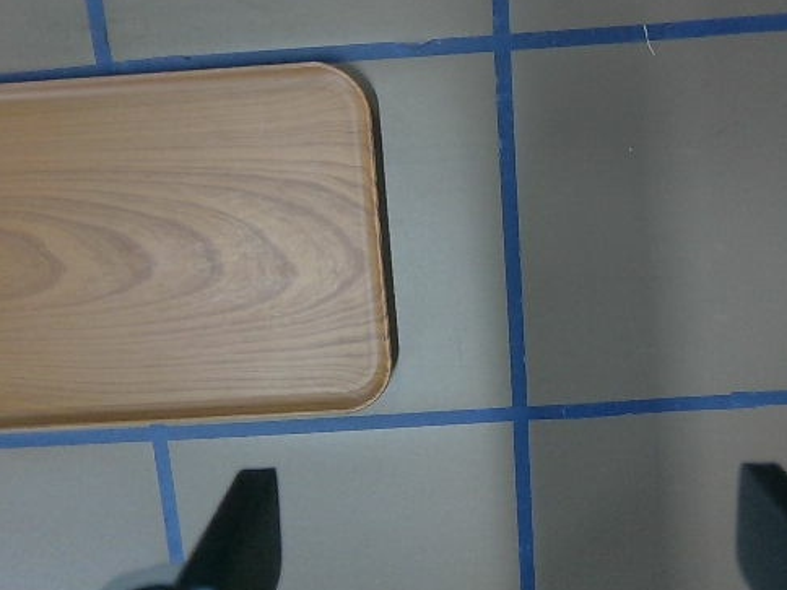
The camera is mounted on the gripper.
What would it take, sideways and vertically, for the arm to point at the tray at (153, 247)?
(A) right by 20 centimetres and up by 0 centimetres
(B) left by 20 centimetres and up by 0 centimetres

(B)

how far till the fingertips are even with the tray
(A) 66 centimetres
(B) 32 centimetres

(B)

